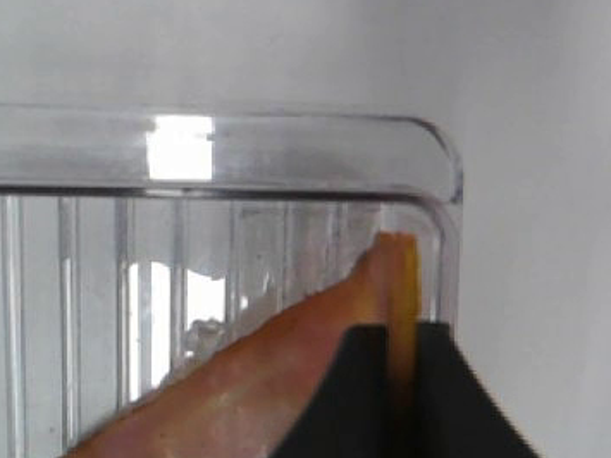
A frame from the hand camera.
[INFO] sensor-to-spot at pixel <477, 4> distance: 17.5 centimeters
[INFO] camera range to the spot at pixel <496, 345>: 19.0 centimeters
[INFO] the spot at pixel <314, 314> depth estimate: 18.3 centimeters
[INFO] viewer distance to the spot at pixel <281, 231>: 18.4 centimeters
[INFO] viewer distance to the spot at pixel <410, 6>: 17.5 centimeters
